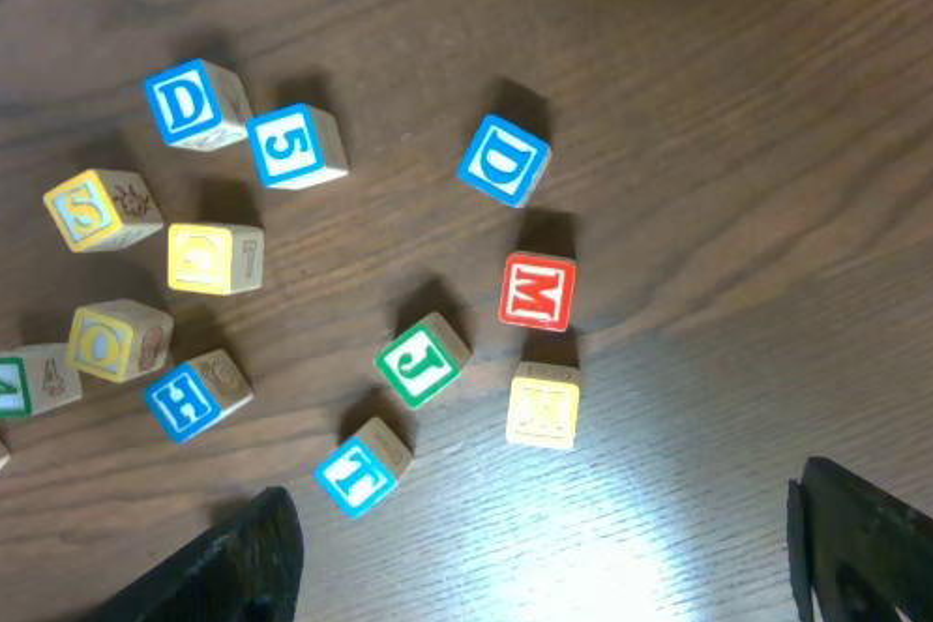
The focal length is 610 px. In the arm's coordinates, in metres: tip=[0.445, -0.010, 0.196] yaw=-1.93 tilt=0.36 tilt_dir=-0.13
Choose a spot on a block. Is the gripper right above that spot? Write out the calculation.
Block: pixel (358, 474)
Going straight down, the gripper lands at: (566, 340)
Offset right in the image ≈ -0.095 m
Offset up in the image ≈ -0.061 m
Image right, in the arm's axes = (cos(yaw), sin(yaw)) = (cos(-1.93), sin(-1.93)) = (-0.352, -0.936)
Image up, in the arm's axes = (-sin(yaw), cos(yaw)) = (0.936, -0.352)
Move = offset right * image right + offset up * image up = -0.095 * (-0.352, -0.936) + (-0.061) * (0.936, -0.352) = (-0.024, 0.110) m
New position = tip + move = (0.445, -0.010) + (-0.024, 0.110) = (0.421, 0.100) m
Length of the move = sqrt((-0.024)^2 + 0.110^2) = 0.113 m
Lined up (within 0.02 m)? 0.113 >= 0.02, so no
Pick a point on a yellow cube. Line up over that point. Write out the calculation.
Yellow cube: pixel (218, 251)
Going straight down, the gripper lands at: (566, 340)
Offset right in the image ≈ -0.158 m
Offset up in the image ≈ 0.041 m
Image right, in the arm's axes = (cos(yaw), sin(yaw)) = (cos(-1.93), sin(-1.93)) = (-0.352, -0.936)
Image up, in the arm's axes = (-sin(yaw), cos(yaw)) = (0.936, -0.352)
Move = offset right * image right + offset up * image up = -0.158 * (-0.352, -0.936) + 0.041 * (0.936, -0.352) = (0.094, 0.133) m
New position = tip + move = (0.445, -0.010) + (0.094, 0.133) = (0.539, 0.123) m
Length of the move = sqrt(0.094^2 + 0.133^2) = 0.163 m
Already lined up (within 0.02 m)? 0.163 >= 0.02, so no
